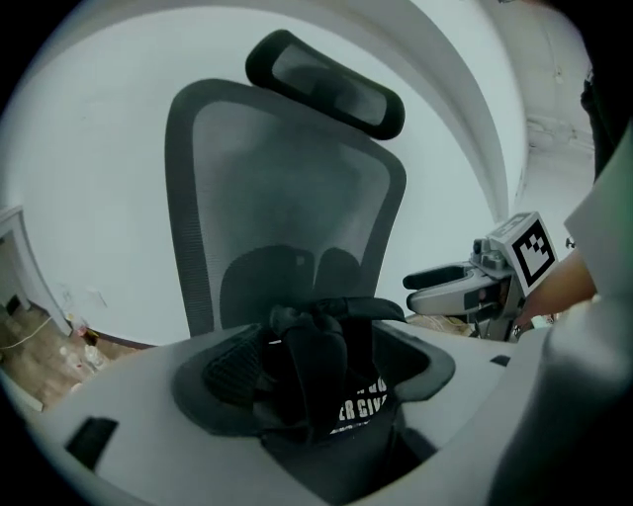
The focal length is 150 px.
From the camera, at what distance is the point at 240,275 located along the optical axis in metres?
0.232

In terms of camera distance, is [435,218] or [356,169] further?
[435,218]

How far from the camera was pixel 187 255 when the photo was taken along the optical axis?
18.6cm

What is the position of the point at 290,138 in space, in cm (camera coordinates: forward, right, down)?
(22.6, -4.9, -20.3)

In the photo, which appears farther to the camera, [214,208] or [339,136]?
[339,136]

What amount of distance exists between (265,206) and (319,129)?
18.6 cm

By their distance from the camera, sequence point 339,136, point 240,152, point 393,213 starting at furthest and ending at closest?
1. point 393,213
2. point 339,136
3. point 240,152

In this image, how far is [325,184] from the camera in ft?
0.939

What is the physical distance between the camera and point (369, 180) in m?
0.332

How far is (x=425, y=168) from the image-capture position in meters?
0.441

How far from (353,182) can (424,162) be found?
1.224 feet

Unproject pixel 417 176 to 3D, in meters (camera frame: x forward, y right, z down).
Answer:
(0.443, 0.360, -0.274)

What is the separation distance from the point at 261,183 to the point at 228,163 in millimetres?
62

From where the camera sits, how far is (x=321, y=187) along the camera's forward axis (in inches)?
11.20

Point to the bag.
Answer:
[317, 355]

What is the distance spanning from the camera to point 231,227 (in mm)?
225

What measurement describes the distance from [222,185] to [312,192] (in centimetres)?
16.0

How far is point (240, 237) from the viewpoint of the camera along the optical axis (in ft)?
0.768
